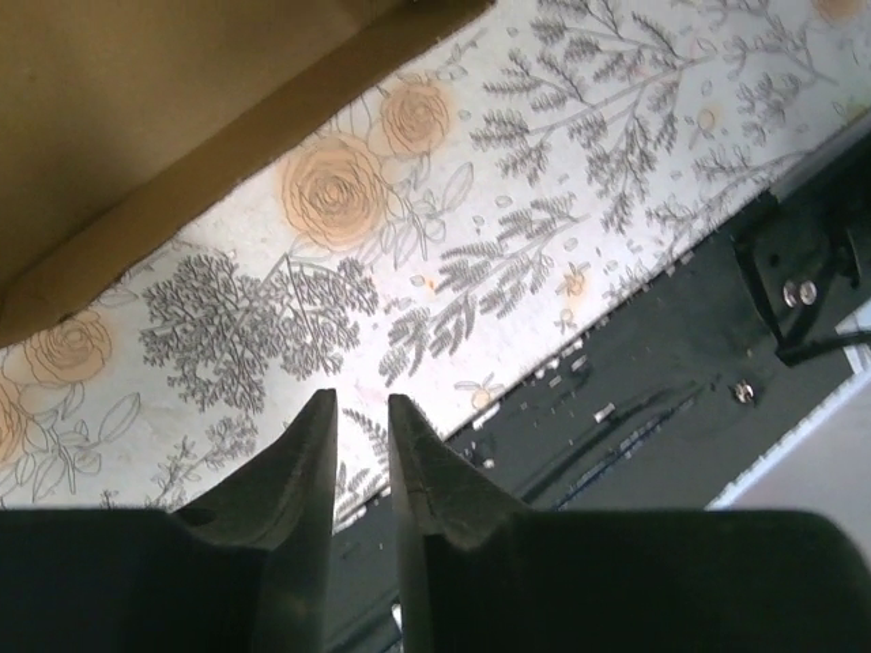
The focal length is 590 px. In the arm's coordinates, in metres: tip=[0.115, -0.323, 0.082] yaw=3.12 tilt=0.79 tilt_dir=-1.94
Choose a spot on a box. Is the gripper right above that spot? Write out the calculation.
Box: at (25, 132)
Going straight down, the gripper lands at: (303, 355)
Error right in the image ≈ -0.087 m
Error up in the image ≈ 0.076 m
Image right, in the arm's axes = (cos(yaw), sin(yaw)) = (cos(3.12), sin(3.12)) = (-1.000, 0.022)
Image up, in the arm's axes = (-sin(yaw), cos(yaw)) = (-0.022, -1.000)
Move = error right × image right + error up × image up = -0.087 × (-1.000, 0.022) + 0.076 × (-0.022, -1.000) = (0.085, -0.078) m
Goal = tip + move = (0.115, -0.323) + (0.085, -0.078) = (0.200, -0.401) m
Length of the move = √(0.085² + (-0.078)²) = 0.115 m
Lined up (within 0.02 m)? 0.115 ≥ 0.02, so no
